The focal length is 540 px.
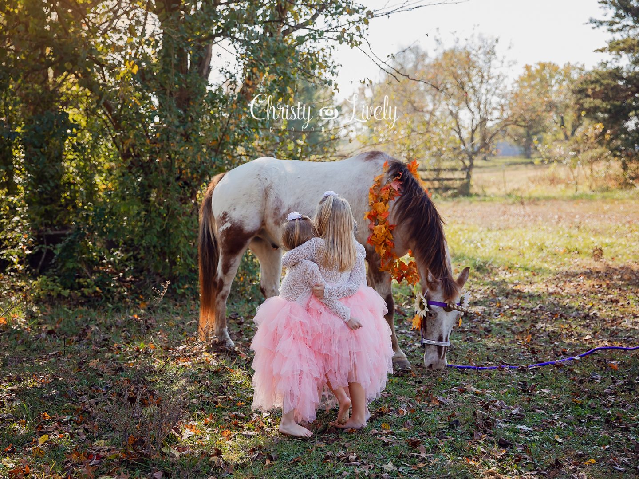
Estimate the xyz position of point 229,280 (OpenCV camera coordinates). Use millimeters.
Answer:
(-945, 436, 5682)

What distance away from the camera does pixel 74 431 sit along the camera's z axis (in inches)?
141

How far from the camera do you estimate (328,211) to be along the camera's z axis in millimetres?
3656

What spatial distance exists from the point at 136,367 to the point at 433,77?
822 inches

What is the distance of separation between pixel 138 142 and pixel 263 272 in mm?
2807

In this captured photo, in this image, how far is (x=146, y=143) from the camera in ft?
24.2

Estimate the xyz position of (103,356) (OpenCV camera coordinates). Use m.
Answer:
(-2.08, 1.13, 5.22)

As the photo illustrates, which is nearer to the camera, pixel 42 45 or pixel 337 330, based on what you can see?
pixel 337 330

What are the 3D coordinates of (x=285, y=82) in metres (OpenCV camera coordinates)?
(-0.45, -2.12, 7.28)

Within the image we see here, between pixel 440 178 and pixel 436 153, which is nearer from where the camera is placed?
pixel 436 153

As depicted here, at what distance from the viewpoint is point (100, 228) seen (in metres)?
7.40

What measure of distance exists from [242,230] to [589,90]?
19.7 meters

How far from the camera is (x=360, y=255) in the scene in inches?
153

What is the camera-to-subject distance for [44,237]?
25.9 feet

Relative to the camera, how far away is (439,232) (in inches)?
187

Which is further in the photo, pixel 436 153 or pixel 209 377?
pixel 436 153

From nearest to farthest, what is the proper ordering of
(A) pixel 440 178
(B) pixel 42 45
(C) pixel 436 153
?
(B) pixel 42 45
(C) pixel 436 153
(A) pixel 440 178

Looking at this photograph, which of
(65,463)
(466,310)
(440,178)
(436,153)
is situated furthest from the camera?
(440,178)

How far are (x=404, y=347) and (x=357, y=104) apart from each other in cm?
848

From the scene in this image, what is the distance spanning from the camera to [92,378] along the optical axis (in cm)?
460

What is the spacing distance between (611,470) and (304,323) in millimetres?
2030

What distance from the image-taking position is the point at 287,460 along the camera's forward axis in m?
3.31

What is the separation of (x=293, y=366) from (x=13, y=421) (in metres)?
2.02
